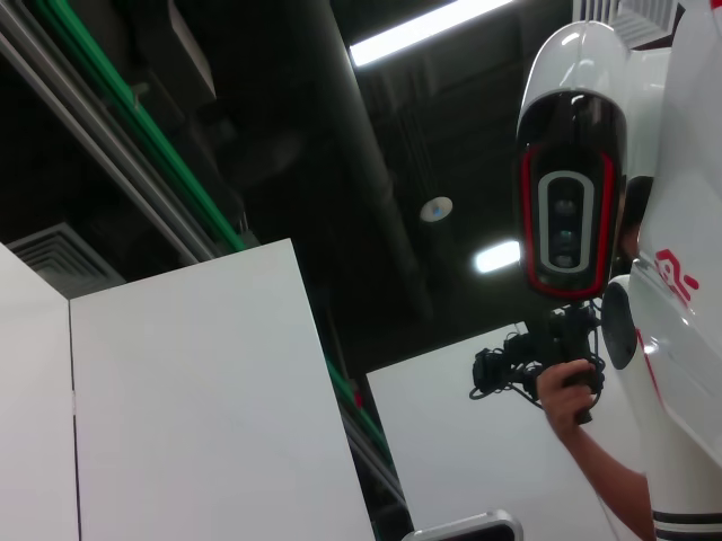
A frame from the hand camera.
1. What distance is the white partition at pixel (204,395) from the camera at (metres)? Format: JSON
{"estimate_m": 1.03}
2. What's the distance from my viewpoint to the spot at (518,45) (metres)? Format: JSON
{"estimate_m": 3.17}
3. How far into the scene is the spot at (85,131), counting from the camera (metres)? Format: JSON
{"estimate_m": 2.22}
